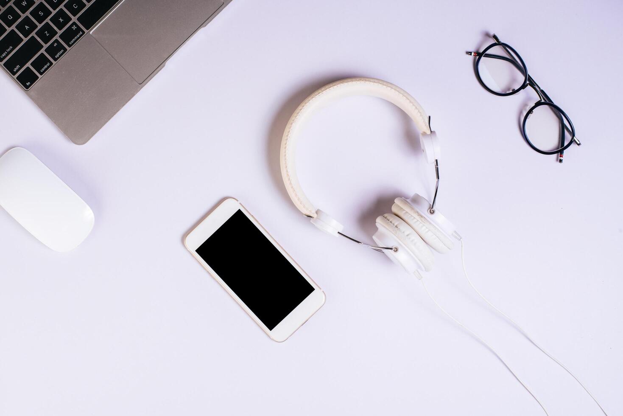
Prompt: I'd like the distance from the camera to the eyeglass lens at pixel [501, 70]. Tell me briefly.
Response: Estimated at 482 mm.

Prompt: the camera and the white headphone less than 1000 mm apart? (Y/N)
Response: Y

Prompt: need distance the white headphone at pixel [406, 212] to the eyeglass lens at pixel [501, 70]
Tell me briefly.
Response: Best guess: 178 mm.

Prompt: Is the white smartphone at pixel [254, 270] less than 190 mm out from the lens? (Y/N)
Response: N

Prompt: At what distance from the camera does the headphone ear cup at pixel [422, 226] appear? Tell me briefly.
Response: Approximately 436 mm.

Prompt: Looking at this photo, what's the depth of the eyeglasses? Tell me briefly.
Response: Close to 484 mm.

